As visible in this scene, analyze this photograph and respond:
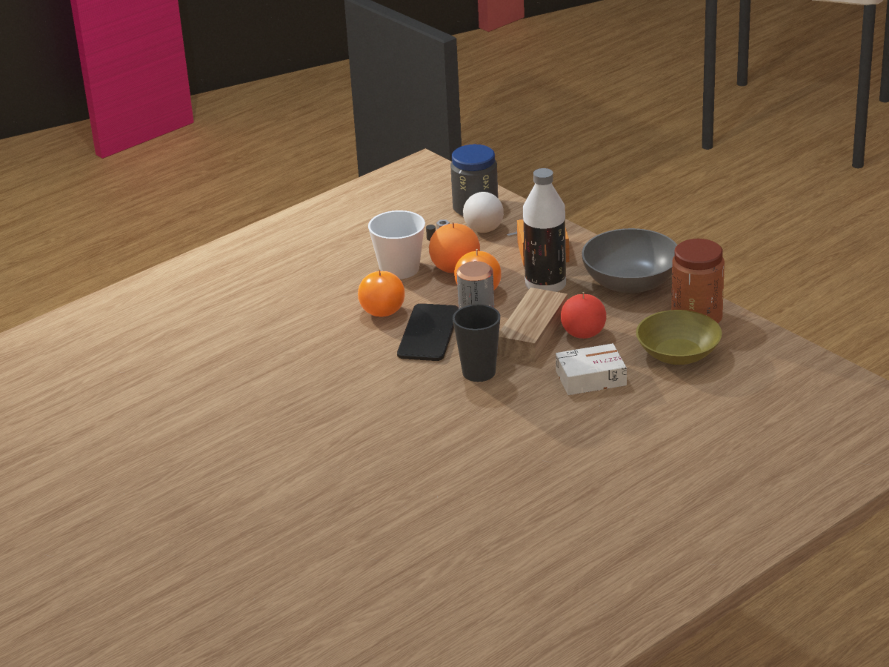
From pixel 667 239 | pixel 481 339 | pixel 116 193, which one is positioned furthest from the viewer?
pixel 116 193

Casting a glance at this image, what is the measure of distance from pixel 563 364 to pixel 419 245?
0.386 meters

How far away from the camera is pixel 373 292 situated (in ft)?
9.654

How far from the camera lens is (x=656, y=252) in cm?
306.1

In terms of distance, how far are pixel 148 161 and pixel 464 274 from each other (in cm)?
232.6

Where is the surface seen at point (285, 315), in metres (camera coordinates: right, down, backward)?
(-0.247, -0.028, -3.001)

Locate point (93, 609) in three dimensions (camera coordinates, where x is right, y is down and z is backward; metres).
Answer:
(-0.442, 0.347, -2.434)

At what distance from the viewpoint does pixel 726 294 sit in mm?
4301

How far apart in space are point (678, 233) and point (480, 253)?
5.325ft

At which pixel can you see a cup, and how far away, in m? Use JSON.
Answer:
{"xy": [398, 241], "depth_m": 3.025}

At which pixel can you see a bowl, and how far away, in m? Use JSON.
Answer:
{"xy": [678, 336], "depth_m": 2.885}

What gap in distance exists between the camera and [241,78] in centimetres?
533.8

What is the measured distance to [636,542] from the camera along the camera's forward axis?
8.184 feet

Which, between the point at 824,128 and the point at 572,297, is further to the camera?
the point at 824,128

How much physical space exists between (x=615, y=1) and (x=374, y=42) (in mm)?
1603

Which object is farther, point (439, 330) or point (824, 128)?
point (824, 128)

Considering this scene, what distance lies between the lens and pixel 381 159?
4.444 metres

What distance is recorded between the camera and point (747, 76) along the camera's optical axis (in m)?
5.173

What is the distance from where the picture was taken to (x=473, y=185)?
3190mm
